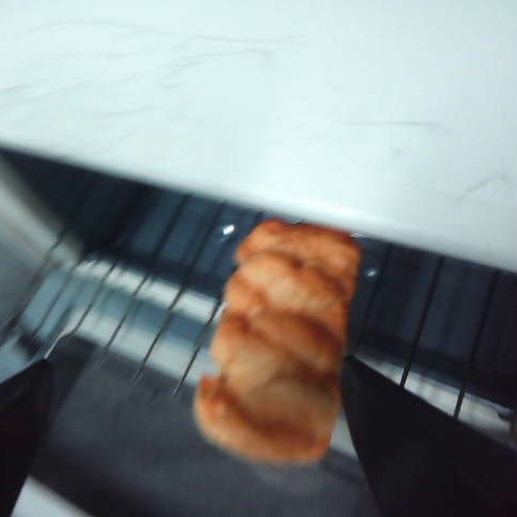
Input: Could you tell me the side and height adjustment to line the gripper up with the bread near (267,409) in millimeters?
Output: right: 26 mm and down: 47 mm
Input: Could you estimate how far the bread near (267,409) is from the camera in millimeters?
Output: about 182 mm
